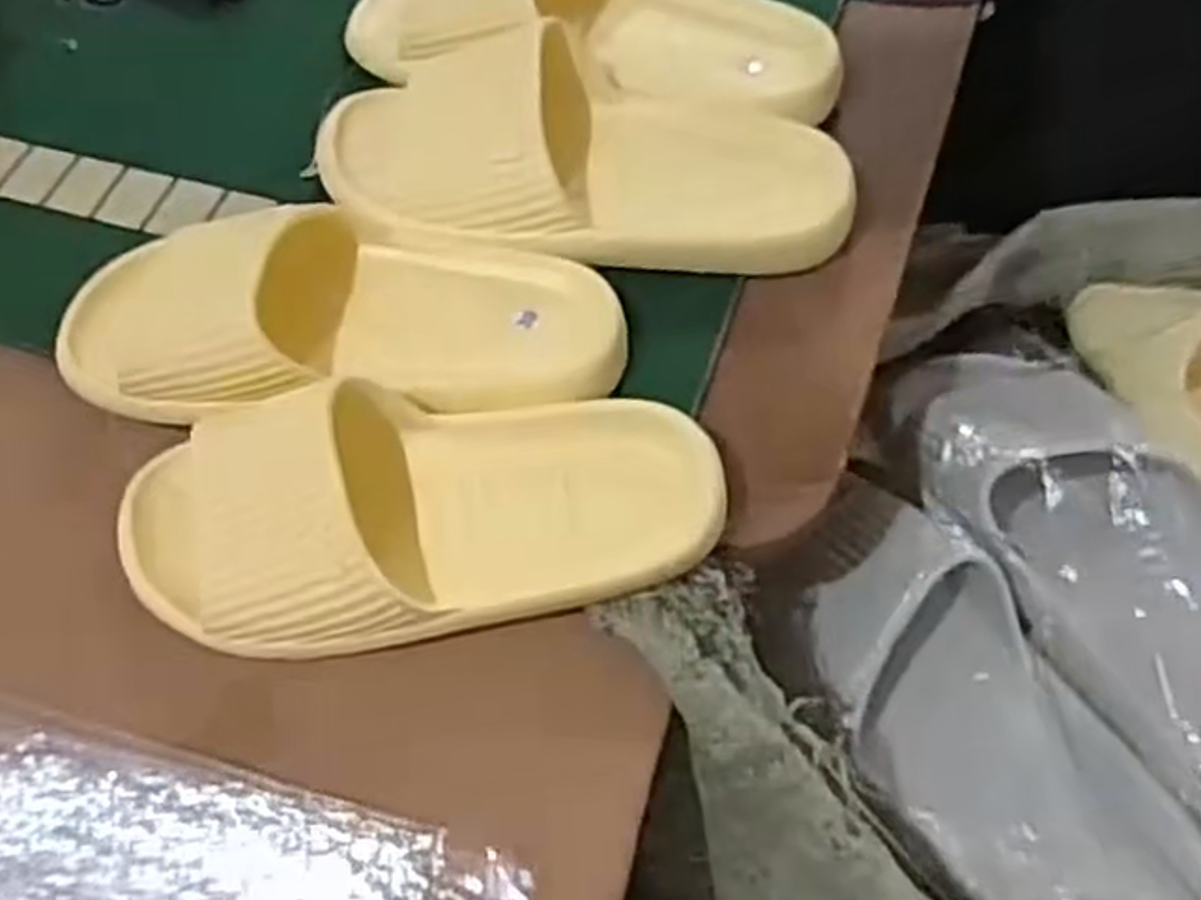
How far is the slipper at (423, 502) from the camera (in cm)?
49.7
